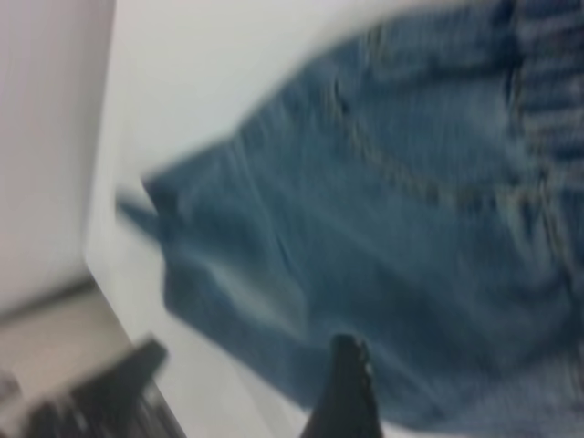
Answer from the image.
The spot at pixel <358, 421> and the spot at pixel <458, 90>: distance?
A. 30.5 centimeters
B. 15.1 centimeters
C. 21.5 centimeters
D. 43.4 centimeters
B.

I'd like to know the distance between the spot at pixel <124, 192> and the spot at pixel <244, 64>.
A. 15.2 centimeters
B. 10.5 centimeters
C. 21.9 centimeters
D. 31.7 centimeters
D.

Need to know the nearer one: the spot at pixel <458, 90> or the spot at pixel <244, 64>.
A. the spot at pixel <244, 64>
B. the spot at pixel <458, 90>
B.

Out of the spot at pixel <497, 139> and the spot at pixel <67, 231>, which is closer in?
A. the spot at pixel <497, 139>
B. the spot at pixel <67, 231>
A.

